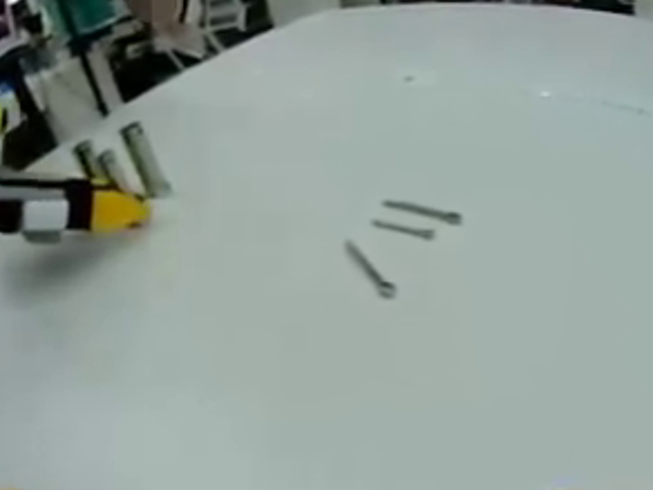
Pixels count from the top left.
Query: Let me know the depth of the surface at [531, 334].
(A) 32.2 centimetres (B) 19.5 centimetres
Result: B
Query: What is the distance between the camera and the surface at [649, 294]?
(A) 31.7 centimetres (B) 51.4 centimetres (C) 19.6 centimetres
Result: C
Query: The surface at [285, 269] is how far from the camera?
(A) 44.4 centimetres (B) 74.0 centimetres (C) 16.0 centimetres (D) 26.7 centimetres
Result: D
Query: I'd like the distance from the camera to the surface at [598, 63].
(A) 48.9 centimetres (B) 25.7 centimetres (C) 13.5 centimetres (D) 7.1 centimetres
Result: A
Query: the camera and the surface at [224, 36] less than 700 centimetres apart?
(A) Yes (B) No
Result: A
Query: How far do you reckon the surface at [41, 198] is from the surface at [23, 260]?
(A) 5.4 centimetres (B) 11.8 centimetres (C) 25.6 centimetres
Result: B
